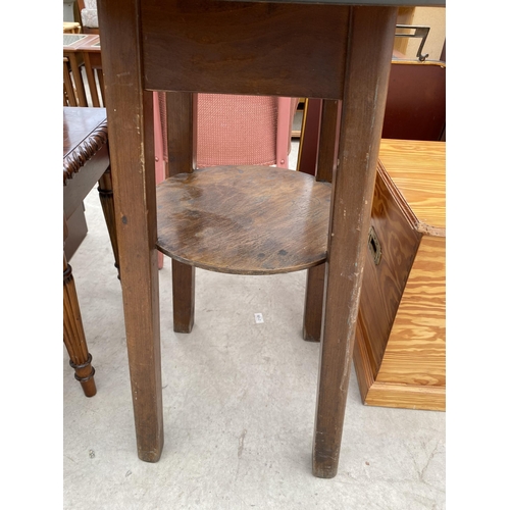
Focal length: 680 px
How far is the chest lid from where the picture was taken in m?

1.38 m

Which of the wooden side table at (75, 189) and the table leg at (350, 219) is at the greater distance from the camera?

The wooden side table

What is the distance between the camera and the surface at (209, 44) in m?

0.95 m

